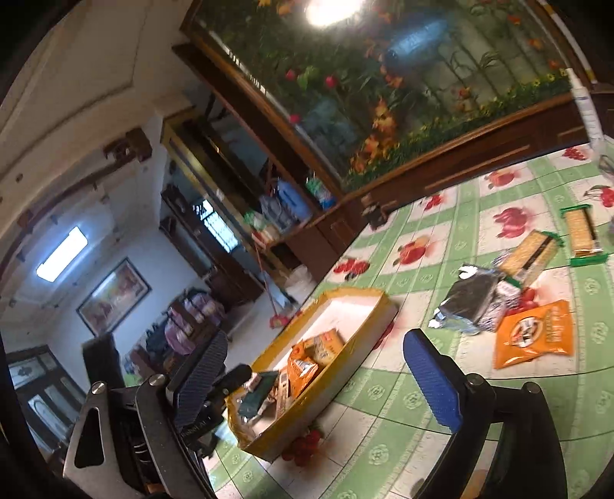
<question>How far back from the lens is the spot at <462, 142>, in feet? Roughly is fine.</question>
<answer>3</answer>
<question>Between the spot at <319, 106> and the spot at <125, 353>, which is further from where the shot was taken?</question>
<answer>spot at <125, 353></answer>
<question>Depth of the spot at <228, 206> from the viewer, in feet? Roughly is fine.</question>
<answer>7</answer>
